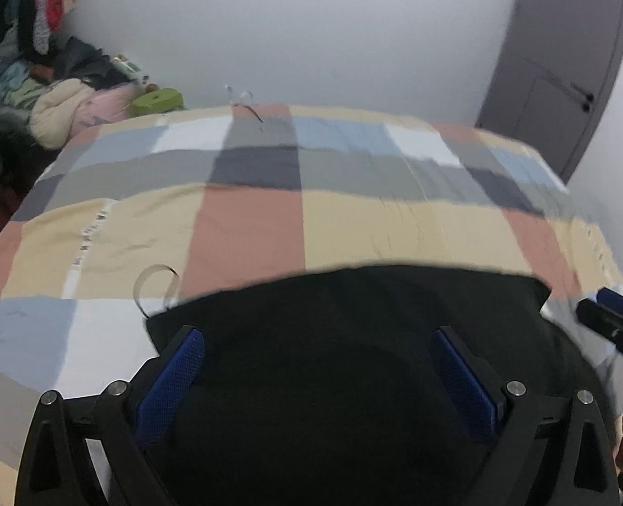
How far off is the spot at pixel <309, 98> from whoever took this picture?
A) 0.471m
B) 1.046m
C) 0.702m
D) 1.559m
D
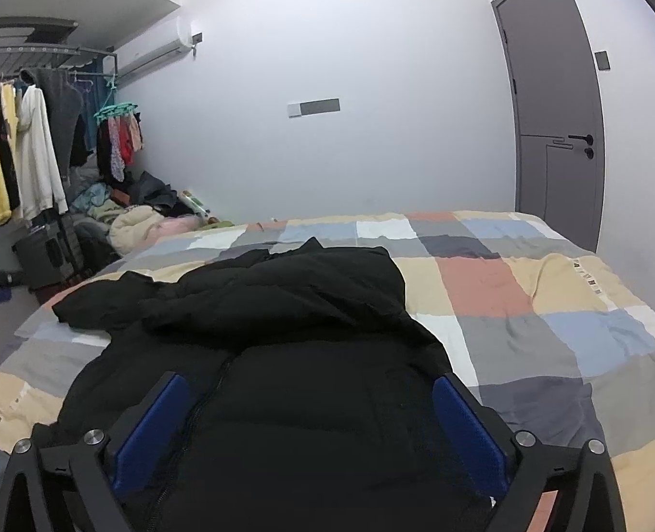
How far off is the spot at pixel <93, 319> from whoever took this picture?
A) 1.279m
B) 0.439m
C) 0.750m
B
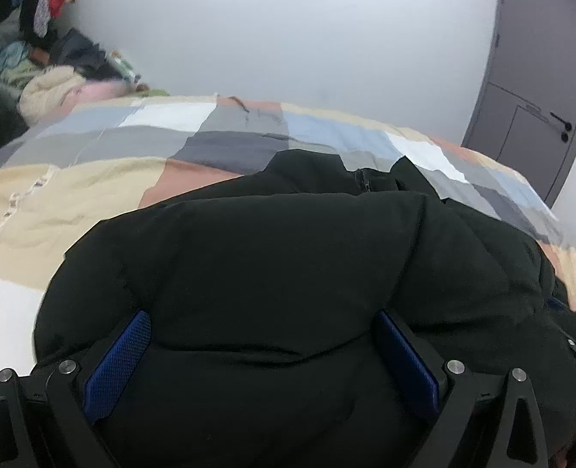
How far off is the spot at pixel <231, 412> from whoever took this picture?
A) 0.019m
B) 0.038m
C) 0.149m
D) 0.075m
D
